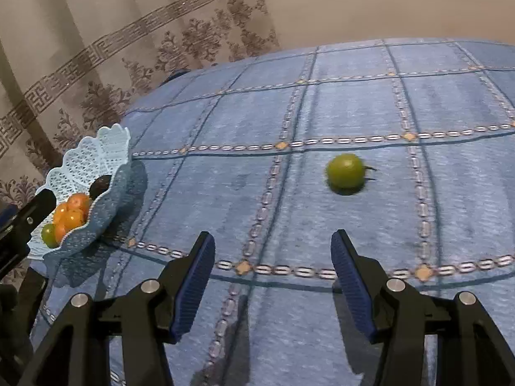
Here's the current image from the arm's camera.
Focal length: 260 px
(1) Could you check if the blue cloth at <486, 193> is to the left or right of the green fruit at <345, 172> in this image?
Solution: Right
(2) Would the gripper, opening to 0.013 m, be too small for the green fruit at <345, 172>? Write 1 for yes and 0 for no.
Solution: 1
